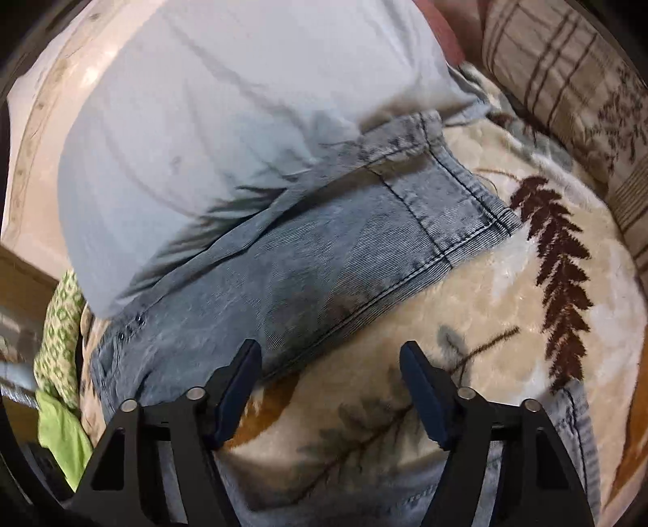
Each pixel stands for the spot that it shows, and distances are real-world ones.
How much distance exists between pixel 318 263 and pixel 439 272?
0.084 m

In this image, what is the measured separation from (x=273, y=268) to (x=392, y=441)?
152mm

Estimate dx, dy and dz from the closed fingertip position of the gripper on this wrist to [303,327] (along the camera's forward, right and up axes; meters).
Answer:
(0.039, -0.018, 0.002)

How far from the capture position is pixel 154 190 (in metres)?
0.188

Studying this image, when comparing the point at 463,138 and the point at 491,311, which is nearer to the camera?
the point at 491,311

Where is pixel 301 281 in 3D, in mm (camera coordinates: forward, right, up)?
(180, -20, -2)

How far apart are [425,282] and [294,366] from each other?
0.344 ft

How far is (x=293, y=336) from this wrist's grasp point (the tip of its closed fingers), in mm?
48

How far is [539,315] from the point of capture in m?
0.109

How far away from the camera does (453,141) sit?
0.576 ft

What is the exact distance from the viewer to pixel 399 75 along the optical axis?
0.139 metres

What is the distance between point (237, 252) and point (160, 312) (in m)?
0.121

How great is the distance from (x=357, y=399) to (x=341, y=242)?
10.9cm

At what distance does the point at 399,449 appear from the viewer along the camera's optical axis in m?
0.120

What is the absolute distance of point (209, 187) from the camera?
0.613 feet

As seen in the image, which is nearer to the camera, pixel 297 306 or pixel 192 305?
pixel 297 306

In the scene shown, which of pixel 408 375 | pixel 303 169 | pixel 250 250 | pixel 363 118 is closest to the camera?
pixel 408 375

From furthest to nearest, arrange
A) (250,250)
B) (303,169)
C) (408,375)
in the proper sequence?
(250,250)
(303,169)
(408,375)

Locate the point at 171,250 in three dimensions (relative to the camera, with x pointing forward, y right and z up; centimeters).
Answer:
(22.2, -16.3, 2.9)

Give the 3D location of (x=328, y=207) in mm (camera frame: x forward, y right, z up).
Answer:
(193, 0, 56)

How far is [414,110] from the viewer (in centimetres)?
16.5

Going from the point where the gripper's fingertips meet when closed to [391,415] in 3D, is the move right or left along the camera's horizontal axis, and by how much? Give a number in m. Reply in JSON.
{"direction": "right", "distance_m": 0.037}

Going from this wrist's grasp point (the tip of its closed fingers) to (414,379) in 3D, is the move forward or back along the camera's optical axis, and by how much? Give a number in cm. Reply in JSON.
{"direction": "back", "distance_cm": 3.8}

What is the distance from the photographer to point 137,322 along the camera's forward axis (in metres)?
0.237

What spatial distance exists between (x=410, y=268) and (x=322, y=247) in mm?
66

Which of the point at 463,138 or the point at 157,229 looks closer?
the point at 463,138

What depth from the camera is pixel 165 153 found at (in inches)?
6.80
